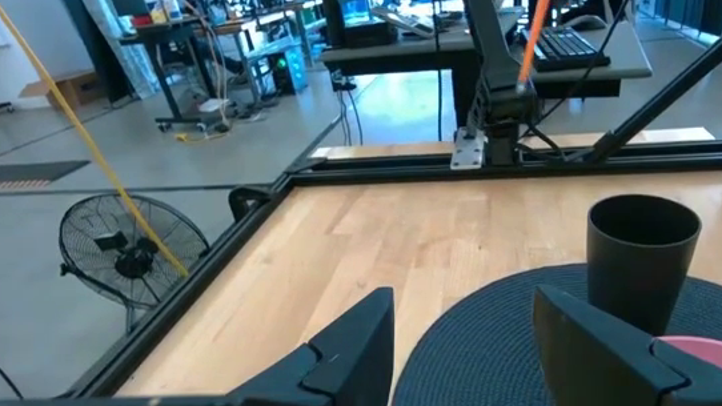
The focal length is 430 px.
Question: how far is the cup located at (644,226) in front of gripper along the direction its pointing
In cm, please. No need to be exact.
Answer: roughly 23 cm

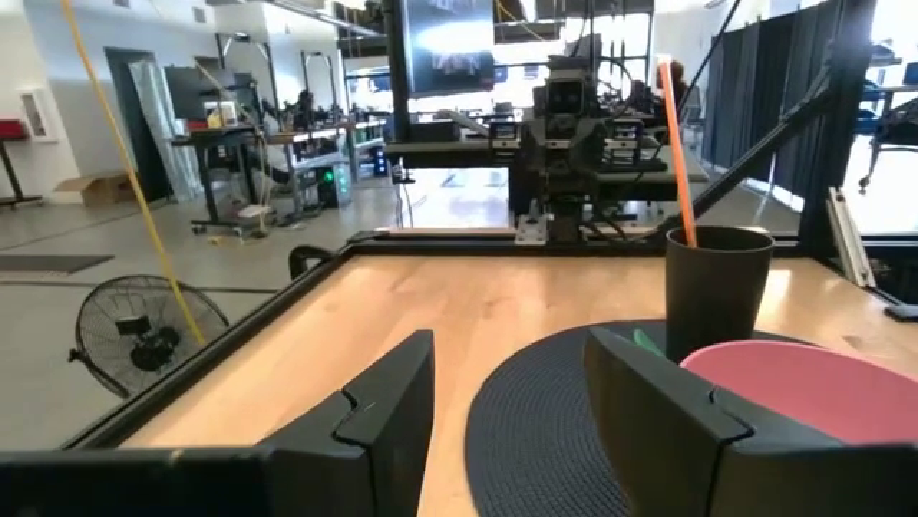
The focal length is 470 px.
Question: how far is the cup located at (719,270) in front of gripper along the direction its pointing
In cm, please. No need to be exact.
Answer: roughly 22 cm

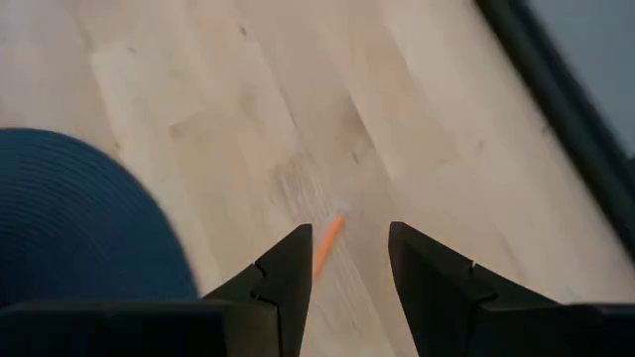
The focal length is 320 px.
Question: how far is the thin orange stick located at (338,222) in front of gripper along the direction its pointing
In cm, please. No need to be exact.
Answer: roughly 10 cm

